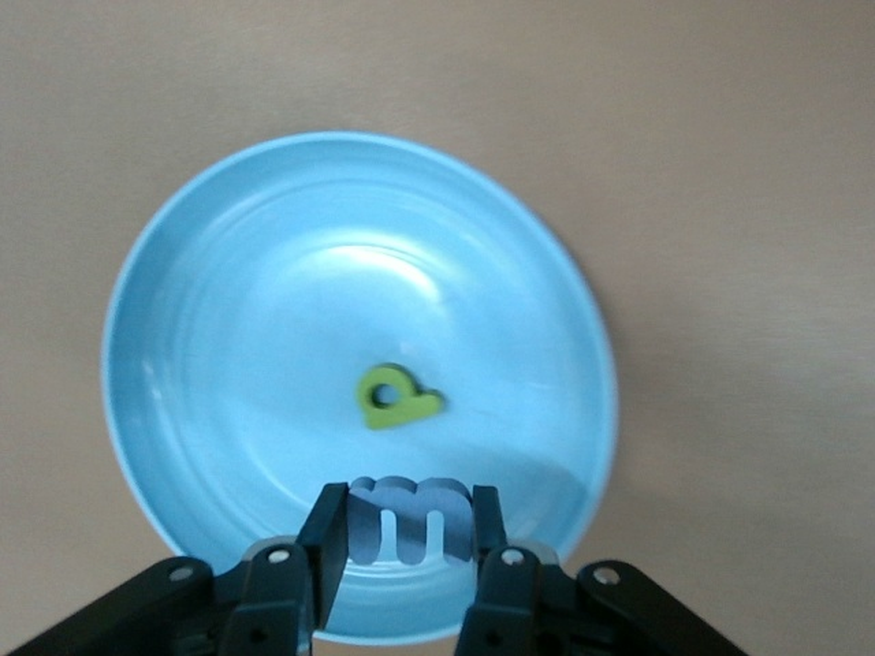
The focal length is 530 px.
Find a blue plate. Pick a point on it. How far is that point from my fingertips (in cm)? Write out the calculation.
Where the fingertips would meet: at (408, 534), depth ≈ 16.4 cm
Blue plate: at (320, 258), depth ≈ 20.2 cm
Forward = object depth - fingertip depth = 20.2 - 16.4 = 3.8 cm
Right of the fingertips ≈ -3.6 cm
Down from the fingertips ≈ -9.1 cm
Distance = √(forward² + right² + down²) = √(3.8² + (-3.6)² + (-9.1)²) = 10.5 cm
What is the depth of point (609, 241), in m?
0.193
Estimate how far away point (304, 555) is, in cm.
11.7
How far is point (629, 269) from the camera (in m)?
0.194
